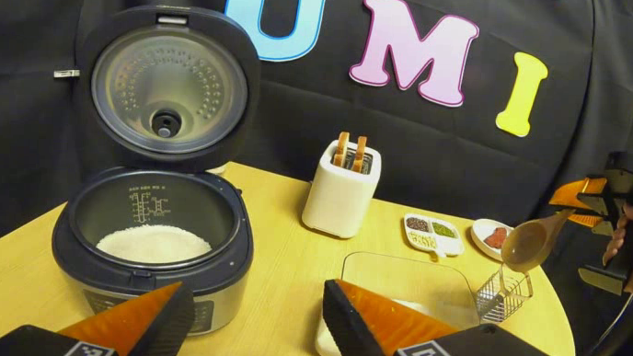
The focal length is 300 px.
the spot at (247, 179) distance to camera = 77.5 centimetres
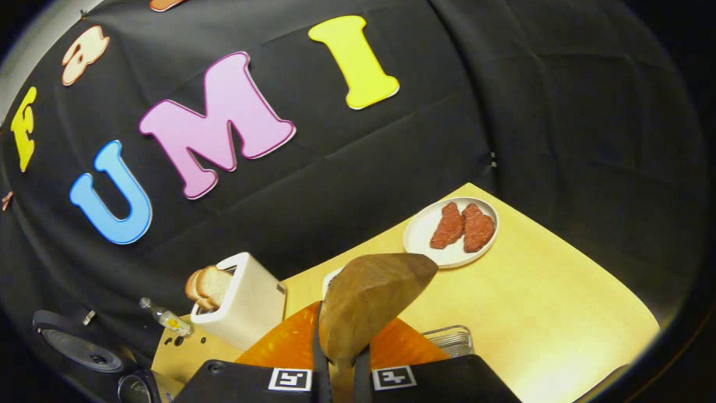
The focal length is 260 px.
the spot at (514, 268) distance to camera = 35.5 centimetres
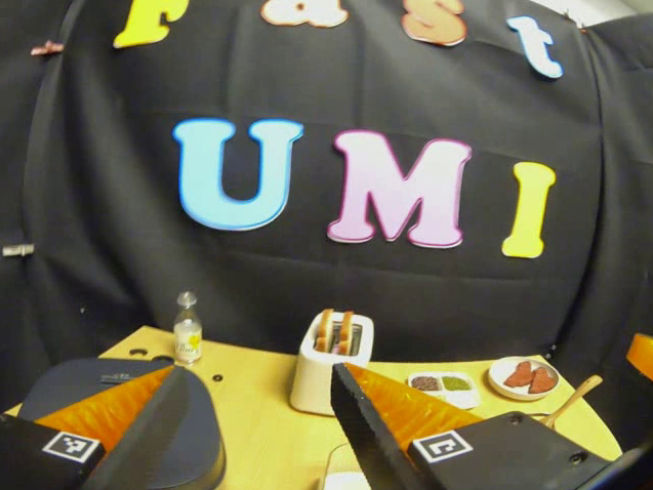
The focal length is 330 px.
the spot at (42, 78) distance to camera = 62.4 centimetres
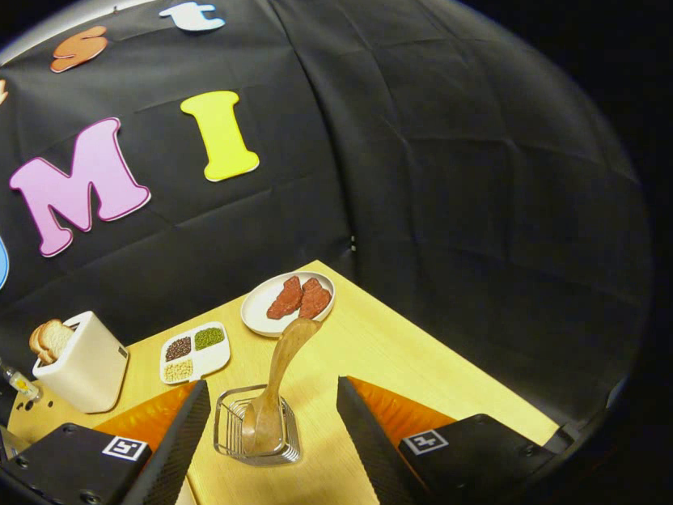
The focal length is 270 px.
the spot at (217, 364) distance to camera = 37.3 centimetres
